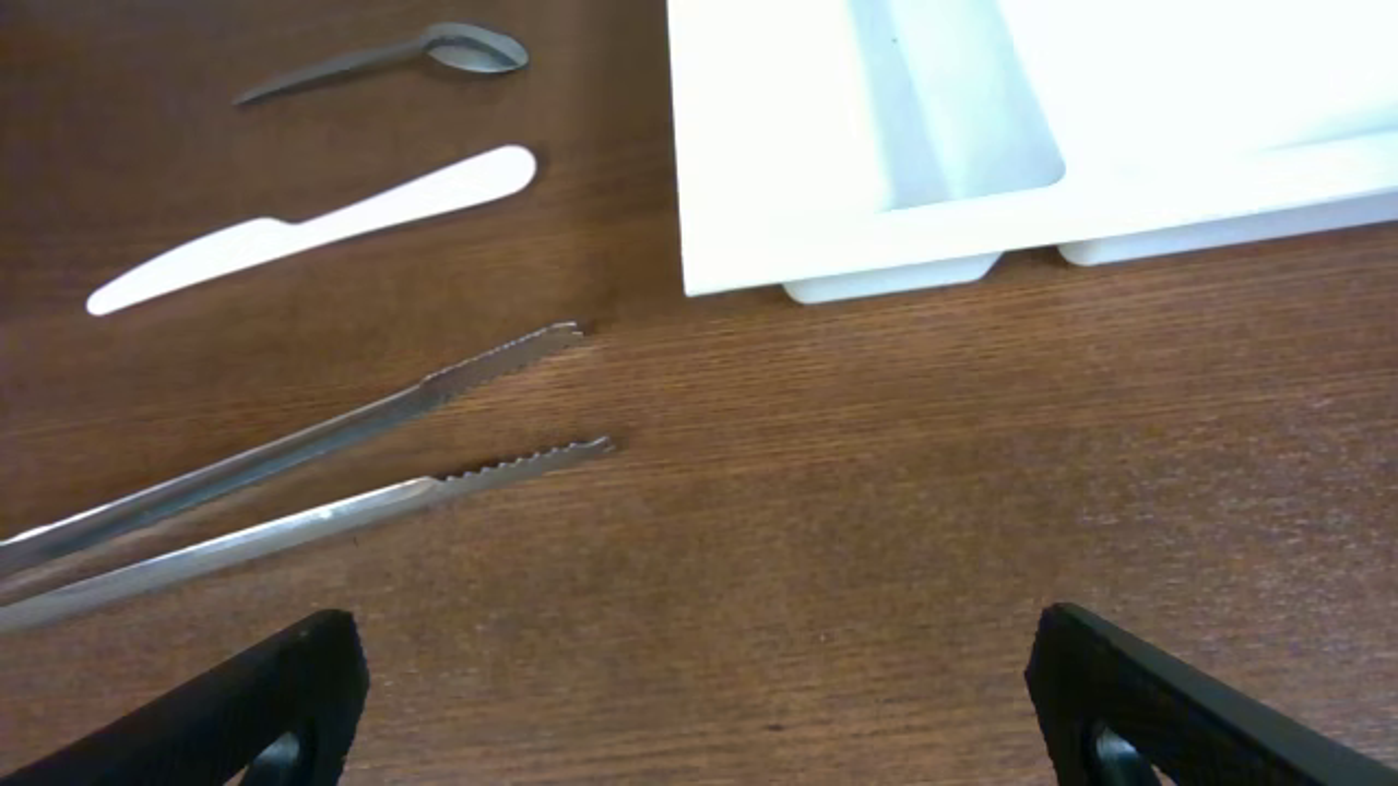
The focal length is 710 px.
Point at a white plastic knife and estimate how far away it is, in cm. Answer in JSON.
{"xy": [492, 175], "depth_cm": 25.5}
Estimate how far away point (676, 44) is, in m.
0.197
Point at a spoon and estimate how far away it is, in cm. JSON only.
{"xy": [468, 46], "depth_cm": 28.9}
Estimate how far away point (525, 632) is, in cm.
18.1
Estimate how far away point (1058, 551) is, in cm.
16.9
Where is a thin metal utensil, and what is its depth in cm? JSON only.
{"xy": [420, 492], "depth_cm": 20.3}
